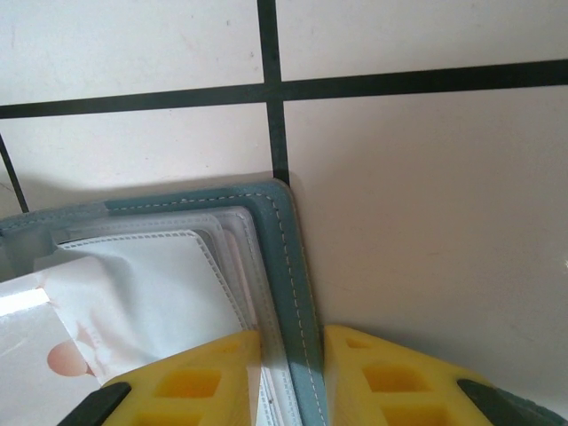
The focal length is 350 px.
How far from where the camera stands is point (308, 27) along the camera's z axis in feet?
0.220

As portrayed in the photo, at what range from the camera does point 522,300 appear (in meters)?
0.071

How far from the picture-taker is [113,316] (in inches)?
3.96

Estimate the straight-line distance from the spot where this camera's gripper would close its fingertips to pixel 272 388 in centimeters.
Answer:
1.7

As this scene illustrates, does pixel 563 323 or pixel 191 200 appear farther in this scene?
pixel 191 200

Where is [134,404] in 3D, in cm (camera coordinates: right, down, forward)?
(-2.5, 3.1, 5.7)

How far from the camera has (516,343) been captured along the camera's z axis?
0.246 ft

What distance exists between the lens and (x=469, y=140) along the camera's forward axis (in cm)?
6.4

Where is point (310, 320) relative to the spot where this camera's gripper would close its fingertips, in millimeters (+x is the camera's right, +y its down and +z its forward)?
(5, -8, -4)

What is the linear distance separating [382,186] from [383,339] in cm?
4.0

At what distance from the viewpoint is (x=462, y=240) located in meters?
0.071

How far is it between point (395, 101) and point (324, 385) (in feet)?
0.245

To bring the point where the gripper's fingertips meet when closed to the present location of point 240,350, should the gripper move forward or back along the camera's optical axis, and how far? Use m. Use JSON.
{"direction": "back", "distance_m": 0.017}

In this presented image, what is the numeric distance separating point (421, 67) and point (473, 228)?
0.033 m

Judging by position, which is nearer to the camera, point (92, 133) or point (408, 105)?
point (408, 105)

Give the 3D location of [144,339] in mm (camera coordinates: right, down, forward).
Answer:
(-41, 36, 102)

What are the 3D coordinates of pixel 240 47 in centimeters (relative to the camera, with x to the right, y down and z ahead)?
(-0.9, -3.6, 7.3)

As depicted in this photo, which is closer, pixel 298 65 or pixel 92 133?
pixel 298 65

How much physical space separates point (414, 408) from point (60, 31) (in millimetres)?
116

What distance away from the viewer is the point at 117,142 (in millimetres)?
96

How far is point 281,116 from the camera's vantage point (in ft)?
0.248

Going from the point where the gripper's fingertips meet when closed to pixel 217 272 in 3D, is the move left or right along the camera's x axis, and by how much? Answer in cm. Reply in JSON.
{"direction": "left", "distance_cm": 1.8}

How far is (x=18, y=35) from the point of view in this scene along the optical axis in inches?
3.73

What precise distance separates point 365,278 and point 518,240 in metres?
0.032

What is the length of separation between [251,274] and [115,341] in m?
0.051
